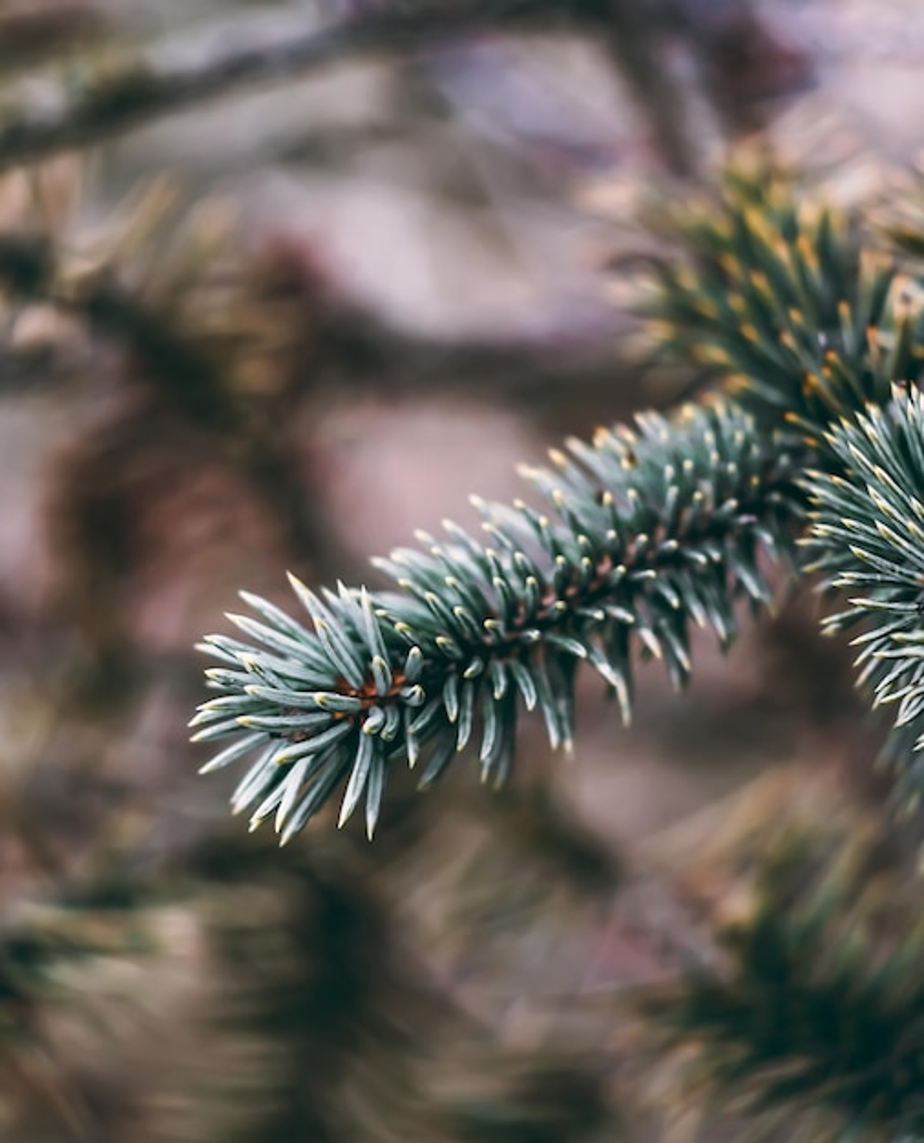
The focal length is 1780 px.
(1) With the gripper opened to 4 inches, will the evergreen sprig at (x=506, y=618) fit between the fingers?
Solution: yes
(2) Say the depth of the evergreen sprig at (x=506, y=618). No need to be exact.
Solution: It's about 25 centimeters away.
